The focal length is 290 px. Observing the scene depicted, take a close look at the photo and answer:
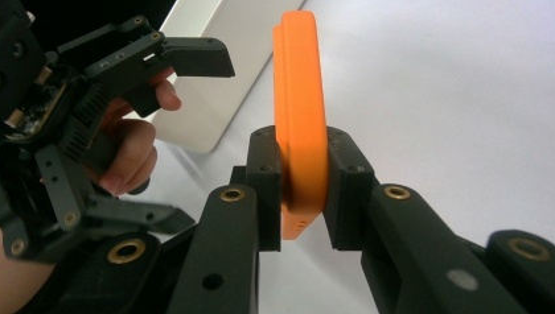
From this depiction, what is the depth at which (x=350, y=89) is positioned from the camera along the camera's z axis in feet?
0.888

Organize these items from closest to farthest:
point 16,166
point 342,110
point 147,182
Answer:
point 16,166, point 147,182, point 342,110

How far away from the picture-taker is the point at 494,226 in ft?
0.581

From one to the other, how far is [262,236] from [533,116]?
0.200 m

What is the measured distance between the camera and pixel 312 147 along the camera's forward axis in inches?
3.87

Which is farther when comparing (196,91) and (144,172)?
(196,91)

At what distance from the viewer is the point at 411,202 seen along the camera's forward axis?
0.236ft

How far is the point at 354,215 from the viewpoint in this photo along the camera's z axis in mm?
84

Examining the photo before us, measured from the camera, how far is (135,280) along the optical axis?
5.2 cm

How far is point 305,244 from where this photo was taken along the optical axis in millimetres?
249

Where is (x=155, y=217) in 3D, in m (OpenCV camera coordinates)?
(-0.052, 0.026, 0.121)

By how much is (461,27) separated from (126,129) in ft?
0.875

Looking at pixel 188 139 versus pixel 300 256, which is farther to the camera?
pixel 188 139

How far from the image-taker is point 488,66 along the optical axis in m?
0.207

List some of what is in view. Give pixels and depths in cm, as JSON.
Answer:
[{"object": "case", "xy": [301, 98], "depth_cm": 10.2}]

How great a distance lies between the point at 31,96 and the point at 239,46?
0.679 feet

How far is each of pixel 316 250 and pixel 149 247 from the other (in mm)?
201

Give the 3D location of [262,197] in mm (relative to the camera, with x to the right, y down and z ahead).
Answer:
(-4, 12, 83)
